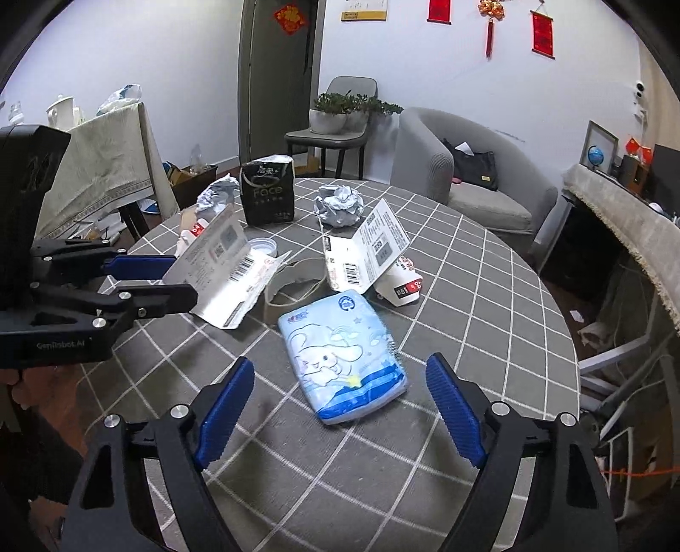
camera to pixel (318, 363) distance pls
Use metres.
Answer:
0.138
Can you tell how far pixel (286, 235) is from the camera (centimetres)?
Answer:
26.7
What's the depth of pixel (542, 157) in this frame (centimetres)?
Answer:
102.0
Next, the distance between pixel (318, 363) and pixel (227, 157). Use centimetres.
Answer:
250.3
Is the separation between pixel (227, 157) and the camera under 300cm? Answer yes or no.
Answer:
yes
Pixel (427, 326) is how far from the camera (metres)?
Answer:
0.185
